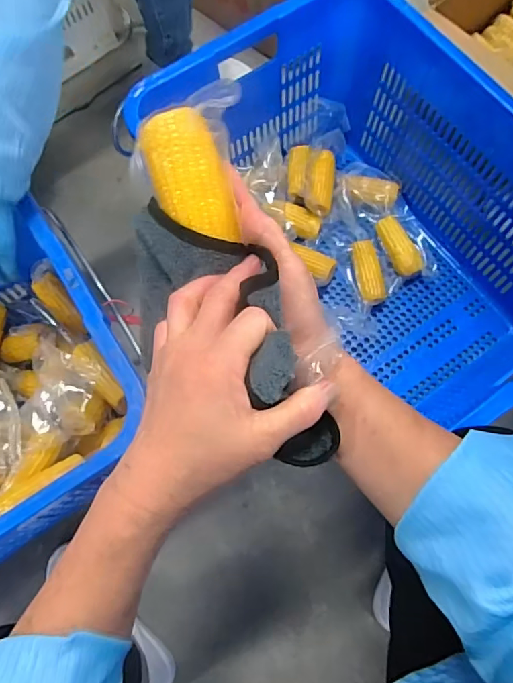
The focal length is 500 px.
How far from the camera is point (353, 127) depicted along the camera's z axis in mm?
919

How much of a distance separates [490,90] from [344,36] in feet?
0.79

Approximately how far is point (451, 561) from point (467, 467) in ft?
0.18

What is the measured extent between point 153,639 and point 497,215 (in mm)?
798

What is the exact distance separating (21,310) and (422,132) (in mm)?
728

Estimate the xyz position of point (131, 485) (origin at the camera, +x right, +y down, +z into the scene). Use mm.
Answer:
(-69, 80, 277)

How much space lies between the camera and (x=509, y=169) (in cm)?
68.9

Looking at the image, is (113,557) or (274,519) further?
(274,519)

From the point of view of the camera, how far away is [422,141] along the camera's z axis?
80.0cm

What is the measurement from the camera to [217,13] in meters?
1.03

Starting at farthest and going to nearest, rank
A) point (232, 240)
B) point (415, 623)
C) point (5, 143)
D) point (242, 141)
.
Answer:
point (242, 141) > point (5, 143) > point (415, 623) > point (232, 240)

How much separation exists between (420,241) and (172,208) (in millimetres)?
643

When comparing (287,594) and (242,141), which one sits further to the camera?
(242,141)

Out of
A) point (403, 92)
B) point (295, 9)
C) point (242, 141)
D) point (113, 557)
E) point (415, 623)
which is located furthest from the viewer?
point (242, 141)

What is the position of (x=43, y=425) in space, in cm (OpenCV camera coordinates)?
(-29.0, 11.4, 67.9)

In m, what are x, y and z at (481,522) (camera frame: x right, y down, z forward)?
(0.129, 0.104, 0.286)

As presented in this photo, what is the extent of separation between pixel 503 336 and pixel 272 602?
0.57 metres

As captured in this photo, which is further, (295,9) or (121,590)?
(295,9)

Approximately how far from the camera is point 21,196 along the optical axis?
59.1cm

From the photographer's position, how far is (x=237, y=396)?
28.1cm

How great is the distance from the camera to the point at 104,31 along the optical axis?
102.4 cm

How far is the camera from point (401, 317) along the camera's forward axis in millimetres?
868

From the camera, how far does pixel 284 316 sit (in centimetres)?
31.9
